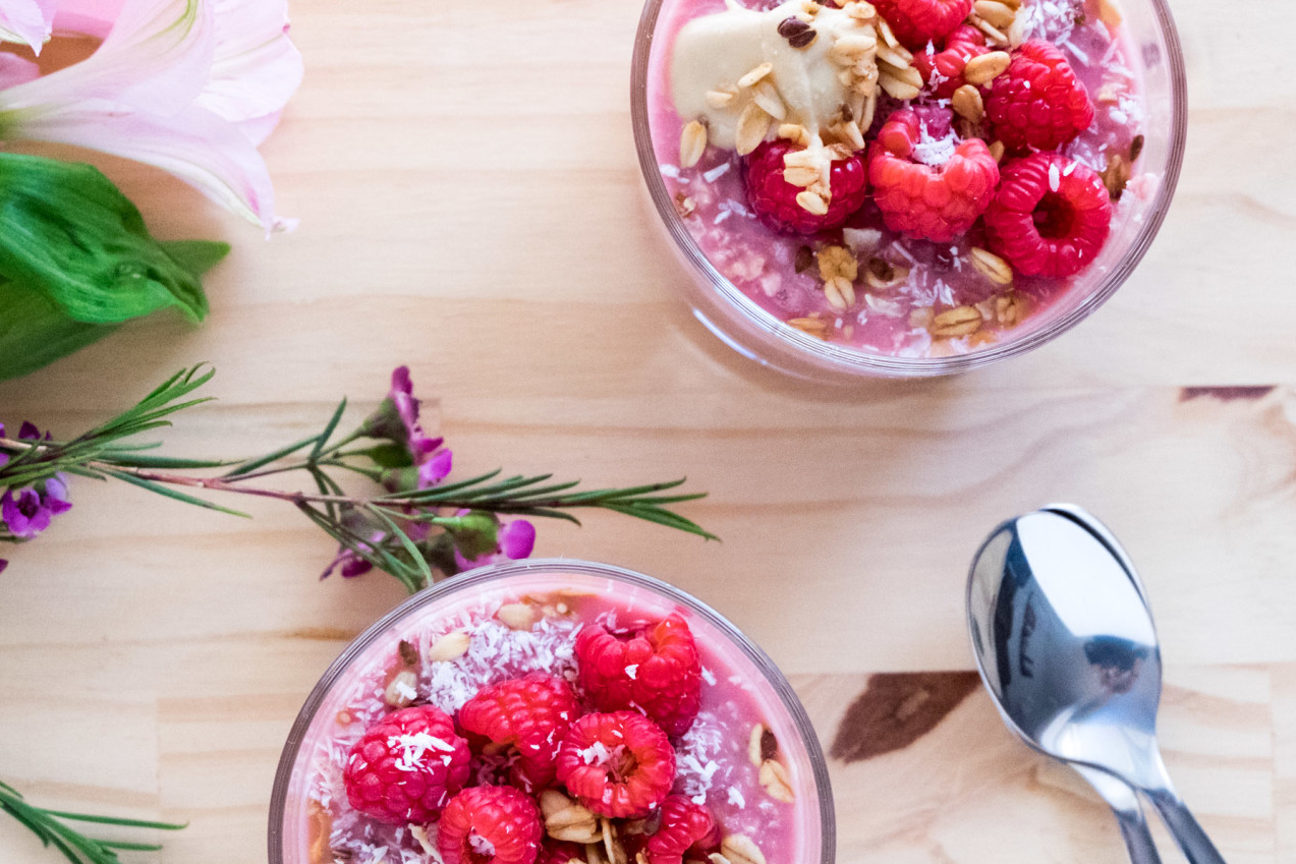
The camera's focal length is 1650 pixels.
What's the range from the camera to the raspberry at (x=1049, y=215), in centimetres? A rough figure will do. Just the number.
26
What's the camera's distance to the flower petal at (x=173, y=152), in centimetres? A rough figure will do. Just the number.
26
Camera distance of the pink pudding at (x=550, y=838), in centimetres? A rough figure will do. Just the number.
25
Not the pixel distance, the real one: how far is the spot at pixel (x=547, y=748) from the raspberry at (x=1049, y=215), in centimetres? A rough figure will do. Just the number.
12
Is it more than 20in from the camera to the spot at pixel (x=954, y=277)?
No
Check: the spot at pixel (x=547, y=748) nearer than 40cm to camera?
Yes
